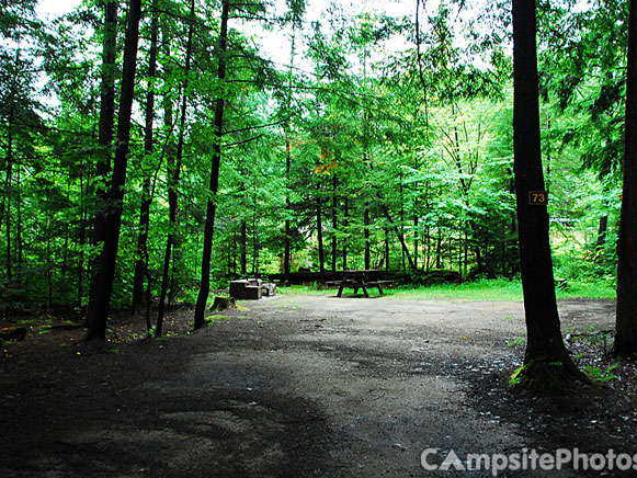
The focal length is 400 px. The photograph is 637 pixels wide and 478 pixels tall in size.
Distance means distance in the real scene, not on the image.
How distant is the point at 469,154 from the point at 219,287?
13.5 metres

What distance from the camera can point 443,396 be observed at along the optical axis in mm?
3998

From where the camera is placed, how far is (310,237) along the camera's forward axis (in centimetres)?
2381

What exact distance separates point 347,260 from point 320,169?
1251 cm

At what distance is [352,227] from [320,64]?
11269 mm

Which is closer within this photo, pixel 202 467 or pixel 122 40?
pixel 202 467

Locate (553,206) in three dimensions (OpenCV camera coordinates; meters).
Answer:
(11.25, -1.55, 18.48)

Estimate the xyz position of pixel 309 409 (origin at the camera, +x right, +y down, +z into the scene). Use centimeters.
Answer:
(-7, 160, 374)

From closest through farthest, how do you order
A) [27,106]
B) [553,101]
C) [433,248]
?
[27,106] < [553,101] < [433,248]

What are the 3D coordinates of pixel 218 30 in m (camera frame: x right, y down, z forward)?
(-1.96, -4.15, 8.05)

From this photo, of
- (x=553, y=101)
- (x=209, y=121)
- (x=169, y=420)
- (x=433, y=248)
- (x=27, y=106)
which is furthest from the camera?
(x=433, y=248)

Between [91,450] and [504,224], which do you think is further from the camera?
[504,224]

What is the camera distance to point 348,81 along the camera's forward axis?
840 cm

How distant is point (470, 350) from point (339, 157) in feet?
16.6

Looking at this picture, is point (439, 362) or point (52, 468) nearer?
point (52, 468)

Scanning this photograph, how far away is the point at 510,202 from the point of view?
1738 cm

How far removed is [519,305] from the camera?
10.4 meters

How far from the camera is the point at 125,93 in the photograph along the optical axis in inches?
272

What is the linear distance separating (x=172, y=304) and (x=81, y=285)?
7.28 ft

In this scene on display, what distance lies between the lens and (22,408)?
3.93 metres

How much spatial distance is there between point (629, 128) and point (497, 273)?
15.9 meters

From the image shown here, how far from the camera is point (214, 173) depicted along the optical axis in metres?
8.18

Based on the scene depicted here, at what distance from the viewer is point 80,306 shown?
9.93 metres
